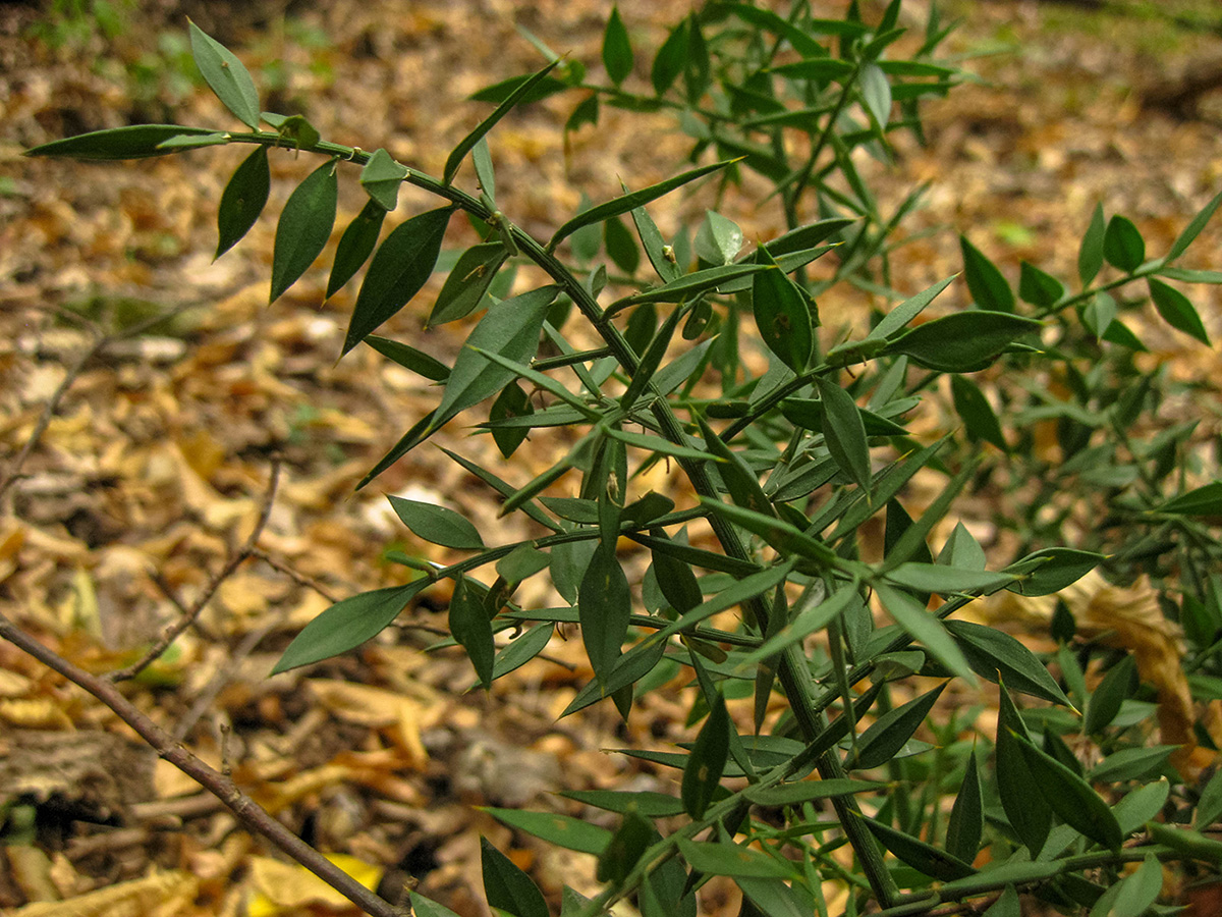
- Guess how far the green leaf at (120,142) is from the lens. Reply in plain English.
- Its depth is about 6.8 in.
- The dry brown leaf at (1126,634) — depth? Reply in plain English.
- Looks like 11.5 in.
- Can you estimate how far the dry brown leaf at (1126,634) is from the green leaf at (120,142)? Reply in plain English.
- Best guess: 9.4 in.
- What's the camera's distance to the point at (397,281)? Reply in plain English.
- Its depth is about 7.2 in.
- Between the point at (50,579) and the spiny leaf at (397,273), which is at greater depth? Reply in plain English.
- The point at (50,579), I'd say.
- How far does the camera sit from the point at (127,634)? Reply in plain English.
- Roughly 15.4 in from the viewpoint.
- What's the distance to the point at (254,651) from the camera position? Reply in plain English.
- Somewhere near 15.8 in.
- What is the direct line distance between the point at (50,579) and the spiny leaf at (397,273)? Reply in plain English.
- That's roughly 10.5 in.
